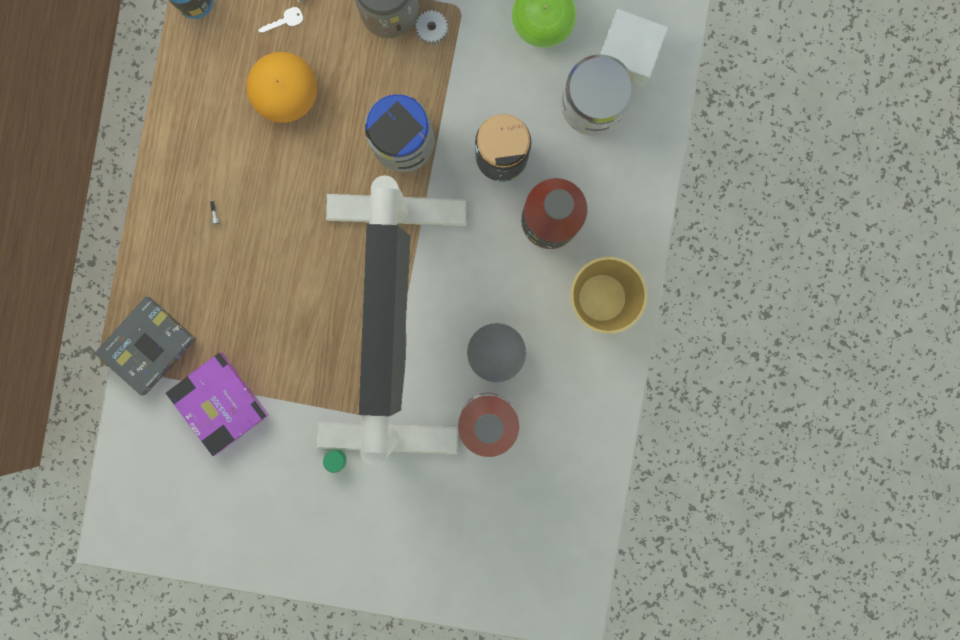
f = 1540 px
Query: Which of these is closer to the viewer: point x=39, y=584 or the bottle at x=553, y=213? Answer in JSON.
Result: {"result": "bottle at x=553, y=213"}
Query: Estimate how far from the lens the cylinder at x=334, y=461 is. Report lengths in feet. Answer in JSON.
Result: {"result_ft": 5.7}
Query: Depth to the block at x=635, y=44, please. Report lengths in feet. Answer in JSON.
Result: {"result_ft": 5.6}
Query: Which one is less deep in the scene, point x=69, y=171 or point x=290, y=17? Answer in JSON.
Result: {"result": "point x=290, y=17"}
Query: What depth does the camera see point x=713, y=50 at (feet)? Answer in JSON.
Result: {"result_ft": 8.8}
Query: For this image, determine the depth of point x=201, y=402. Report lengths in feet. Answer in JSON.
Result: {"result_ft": 5.7}
